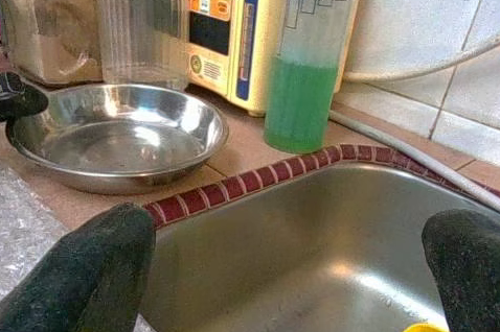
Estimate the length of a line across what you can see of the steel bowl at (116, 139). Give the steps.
Real size ≈ 15.0 cm
Opposite edges: (8, 139), (226, 139)
Apparent size = 226 - 8 = 218 px
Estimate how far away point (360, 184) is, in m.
0.414
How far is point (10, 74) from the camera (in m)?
0.252
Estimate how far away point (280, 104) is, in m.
0.375
